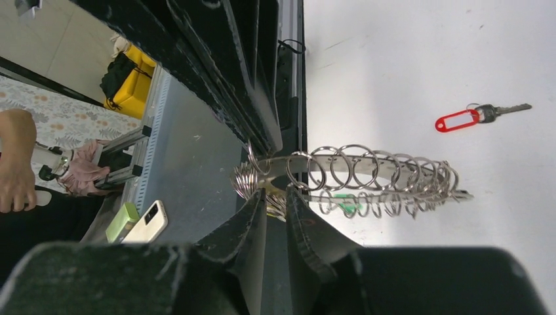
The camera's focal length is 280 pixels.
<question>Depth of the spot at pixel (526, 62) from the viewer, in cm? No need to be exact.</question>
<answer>33 centimeters</answer>
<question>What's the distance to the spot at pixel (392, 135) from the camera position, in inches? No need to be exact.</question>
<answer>16 inches</answer>
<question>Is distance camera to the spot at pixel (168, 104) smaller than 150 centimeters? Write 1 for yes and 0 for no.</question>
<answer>1</answer>
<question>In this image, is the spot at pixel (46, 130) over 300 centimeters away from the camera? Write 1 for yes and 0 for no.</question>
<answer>0</answer>
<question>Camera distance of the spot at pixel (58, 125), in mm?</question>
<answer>2053 millimeters</answer>
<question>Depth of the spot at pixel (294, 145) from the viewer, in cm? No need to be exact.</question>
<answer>50 centimeters</answer>
